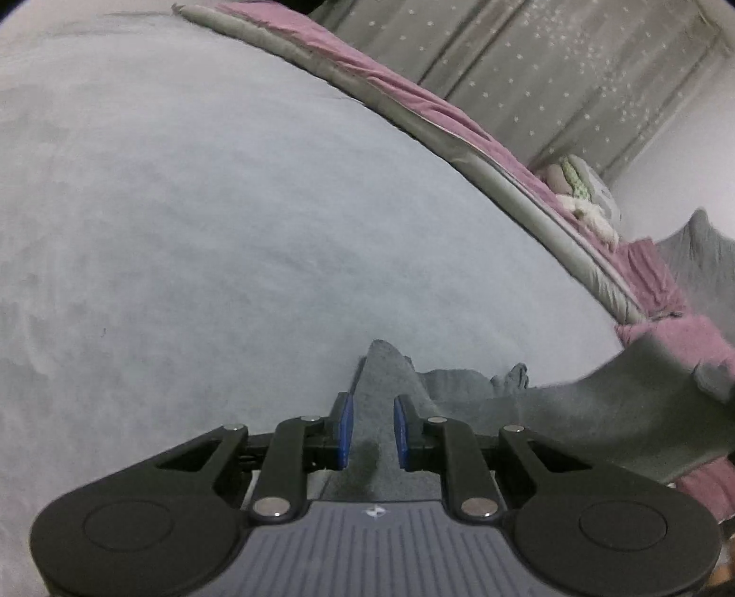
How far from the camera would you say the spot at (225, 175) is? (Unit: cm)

31 cm

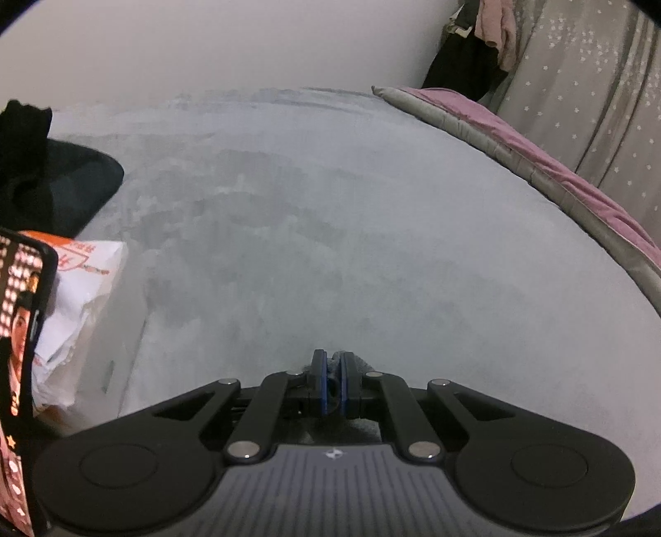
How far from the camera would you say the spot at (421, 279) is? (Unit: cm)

25 cm

